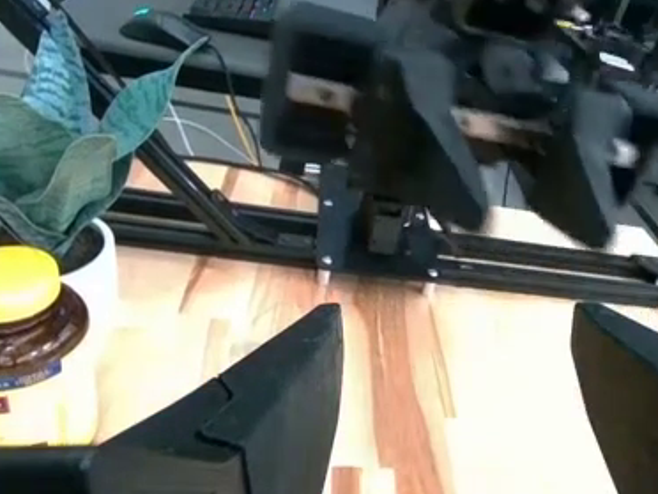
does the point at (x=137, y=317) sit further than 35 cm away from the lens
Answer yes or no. Yes
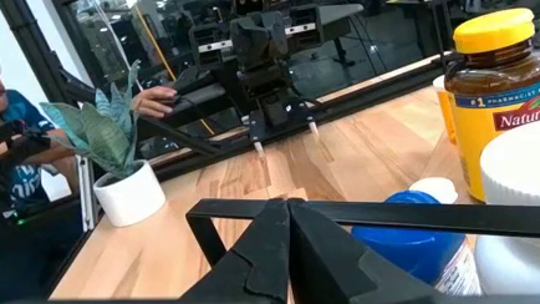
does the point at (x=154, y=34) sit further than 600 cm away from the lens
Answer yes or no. No
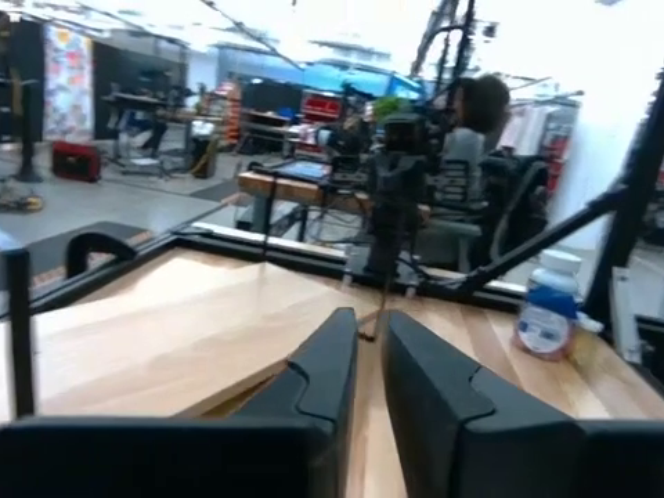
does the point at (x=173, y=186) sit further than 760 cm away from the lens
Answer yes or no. No
